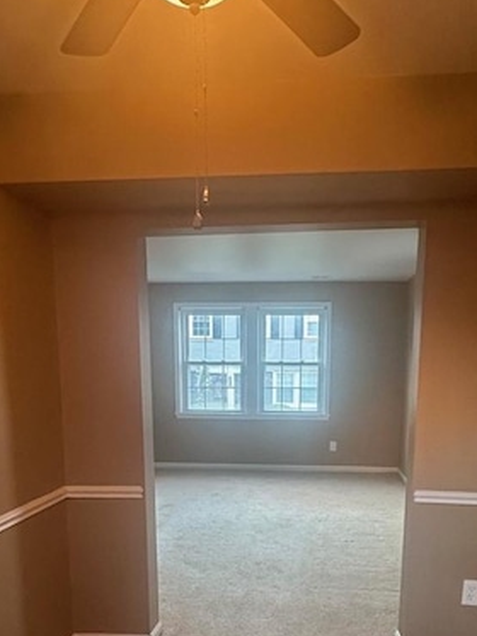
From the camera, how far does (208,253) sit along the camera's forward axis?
5103mm

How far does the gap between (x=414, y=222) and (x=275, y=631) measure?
213 centimetres

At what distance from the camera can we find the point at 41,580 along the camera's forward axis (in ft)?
7.30

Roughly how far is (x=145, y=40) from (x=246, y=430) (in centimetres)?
542

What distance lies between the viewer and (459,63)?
2.05m

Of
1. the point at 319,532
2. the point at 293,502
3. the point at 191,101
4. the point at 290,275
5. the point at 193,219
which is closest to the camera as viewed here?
the point at 191,101

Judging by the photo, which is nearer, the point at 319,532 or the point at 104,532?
the point at 104,532

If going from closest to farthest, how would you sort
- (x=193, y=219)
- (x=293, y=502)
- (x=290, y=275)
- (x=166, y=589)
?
(x=193, y=219), (x=166, y=589), (x=293, y=502), (x=290, y=275)

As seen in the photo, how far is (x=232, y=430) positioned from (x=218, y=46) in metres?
5.40

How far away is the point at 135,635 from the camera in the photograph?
2433 millimetres

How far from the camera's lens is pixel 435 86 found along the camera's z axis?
2.11 metres

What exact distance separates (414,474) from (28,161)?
2.03 meters

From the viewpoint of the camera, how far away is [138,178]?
2233mm

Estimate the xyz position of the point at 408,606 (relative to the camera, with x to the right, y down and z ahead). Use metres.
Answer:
(0.83, 1.39, 2.31)

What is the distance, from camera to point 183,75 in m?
2.17

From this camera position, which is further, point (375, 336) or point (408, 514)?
point (375, 336)

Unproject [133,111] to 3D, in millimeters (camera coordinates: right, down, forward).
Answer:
(-367, -678, 2264)

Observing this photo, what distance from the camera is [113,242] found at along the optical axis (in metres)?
2.65

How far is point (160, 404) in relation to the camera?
23.0 feet

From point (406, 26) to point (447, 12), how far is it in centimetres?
12

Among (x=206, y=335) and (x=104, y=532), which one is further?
(x=206, y=335)

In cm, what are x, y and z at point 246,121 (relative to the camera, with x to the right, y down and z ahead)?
(4, -63, 219)

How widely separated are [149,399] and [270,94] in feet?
4.51
